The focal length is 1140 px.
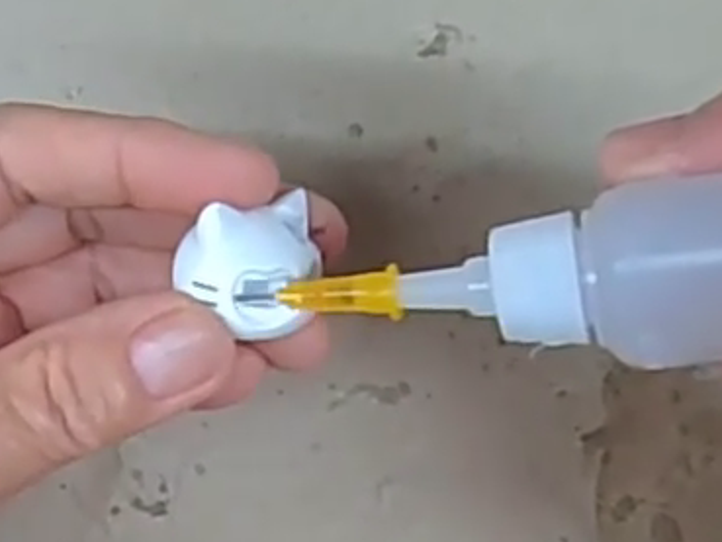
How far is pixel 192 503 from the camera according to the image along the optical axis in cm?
23.7

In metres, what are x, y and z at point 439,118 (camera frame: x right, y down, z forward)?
(0.015, -0.032, 0.247)

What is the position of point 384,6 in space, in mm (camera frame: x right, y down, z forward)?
(4, -56, 244)

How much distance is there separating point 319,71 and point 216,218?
0.246 ft

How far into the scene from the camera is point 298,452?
0.791ft

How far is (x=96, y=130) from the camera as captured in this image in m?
0.175

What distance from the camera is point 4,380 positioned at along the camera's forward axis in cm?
16.4

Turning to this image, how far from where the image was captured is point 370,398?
0.799 ft

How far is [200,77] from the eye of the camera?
235mm

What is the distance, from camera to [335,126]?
0.241m

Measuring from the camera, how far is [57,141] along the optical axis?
17.5 centimetres

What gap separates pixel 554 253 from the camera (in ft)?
0.521

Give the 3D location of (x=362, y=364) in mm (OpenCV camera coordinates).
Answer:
(-1, 19, 242)
